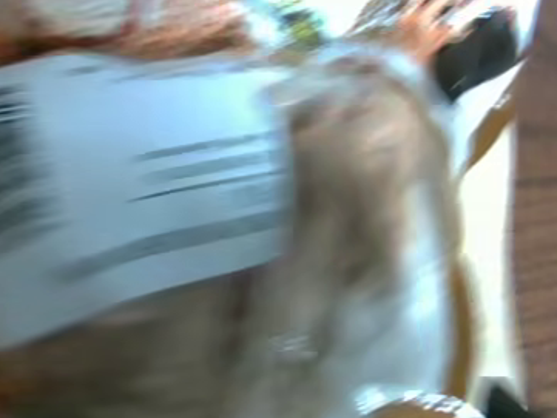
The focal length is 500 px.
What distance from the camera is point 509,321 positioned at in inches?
5.44

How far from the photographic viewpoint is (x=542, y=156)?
147 millimetres

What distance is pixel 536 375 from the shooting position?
13.9cm

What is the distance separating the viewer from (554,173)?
0.485ft

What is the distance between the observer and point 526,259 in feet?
0.47

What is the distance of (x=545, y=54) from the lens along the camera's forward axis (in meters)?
0.15

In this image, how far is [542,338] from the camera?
141mm
